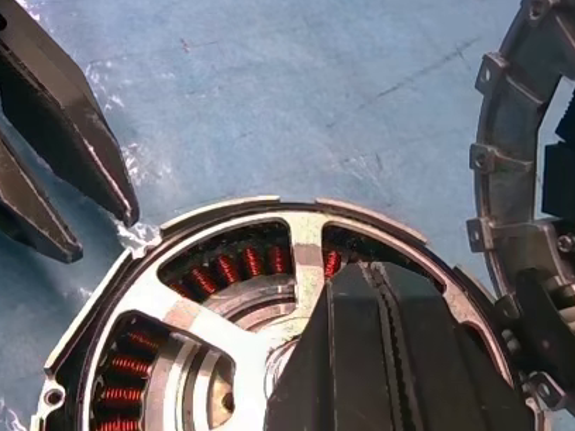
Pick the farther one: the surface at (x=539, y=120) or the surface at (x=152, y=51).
the surface at (x=152, y=51)
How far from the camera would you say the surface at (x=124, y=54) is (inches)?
about 7.8 inches
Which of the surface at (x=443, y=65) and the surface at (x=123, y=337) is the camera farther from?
the surface at (x=443, y=65)
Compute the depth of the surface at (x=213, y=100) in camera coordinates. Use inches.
about 7.6 inches
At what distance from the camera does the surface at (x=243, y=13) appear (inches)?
about 8.7 inches
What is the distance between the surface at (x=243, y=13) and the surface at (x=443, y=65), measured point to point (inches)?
about 3.2 inches
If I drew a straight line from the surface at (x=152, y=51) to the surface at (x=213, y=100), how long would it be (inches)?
about 1.2 inches
